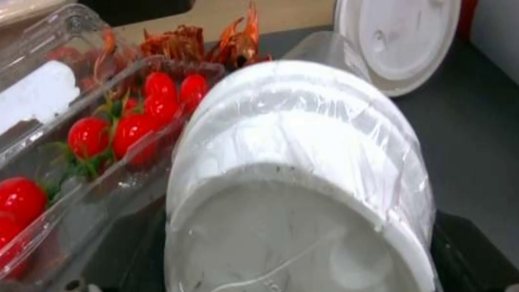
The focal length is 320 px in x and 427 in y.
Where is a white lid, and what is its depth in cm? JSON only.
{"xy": [399, 4], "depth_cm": 22.1}
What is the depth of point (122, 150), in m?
0.218
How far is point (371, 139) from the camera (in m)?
0.087
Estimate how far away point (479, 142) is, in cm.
20.5
